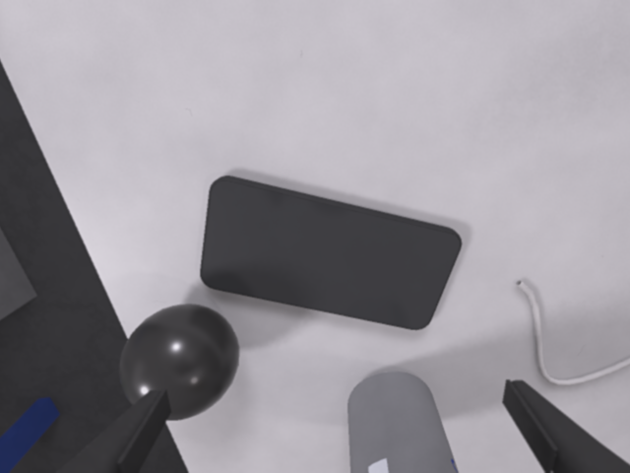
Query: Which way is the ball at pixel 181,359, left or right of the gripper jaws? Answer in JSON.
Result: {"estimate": "left"}
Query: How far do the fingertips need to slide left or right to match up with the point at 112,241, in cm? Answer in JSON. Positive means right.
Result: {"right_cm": -14.0}
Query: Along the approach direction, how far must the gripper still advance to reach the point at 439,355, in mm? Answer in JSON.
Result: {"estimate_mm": 125}
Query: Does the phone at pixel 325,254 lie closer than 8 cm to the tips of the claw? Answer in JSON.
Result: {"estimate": false}
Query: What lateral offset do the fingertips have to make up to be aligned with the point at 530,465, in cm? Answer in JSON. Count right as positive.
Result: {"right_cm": 17.0}
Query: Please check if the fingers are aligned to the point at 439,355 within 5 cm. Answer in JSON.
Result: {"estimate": false}
